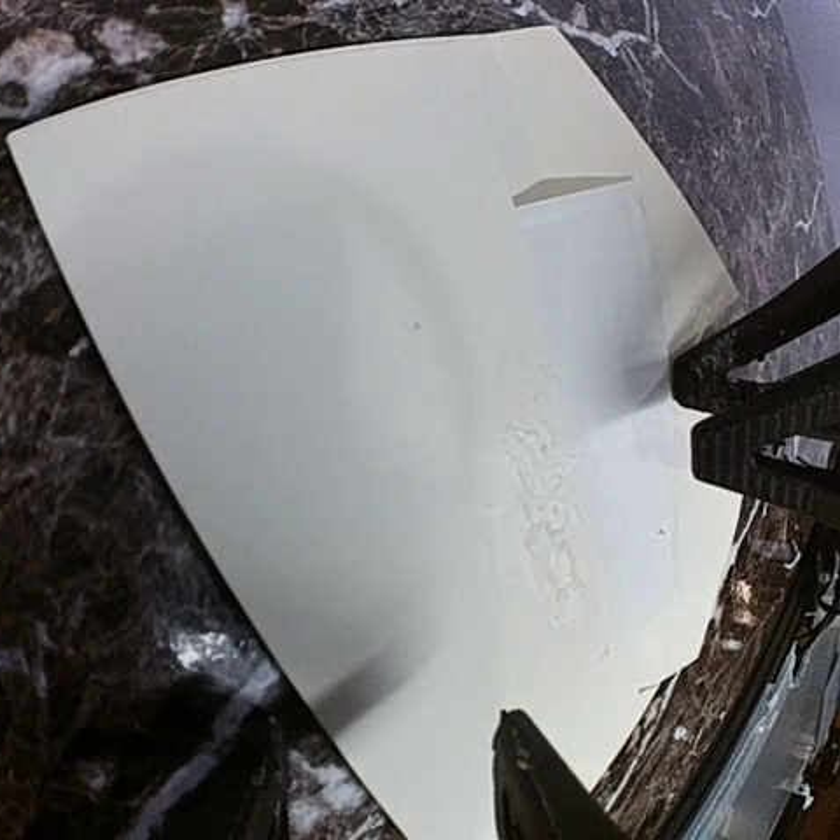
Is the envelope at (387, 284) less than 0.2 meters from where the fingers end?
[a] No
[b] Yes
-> [b]
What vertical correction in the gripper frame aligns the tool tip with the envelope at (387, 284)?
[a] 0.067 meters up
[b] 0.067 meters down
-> [a]
